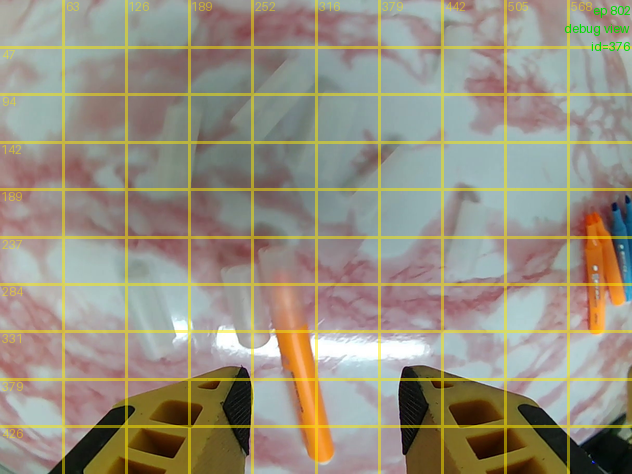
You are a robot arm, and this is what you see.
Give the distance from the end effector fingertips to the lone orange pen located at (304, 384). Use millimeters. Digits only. 69
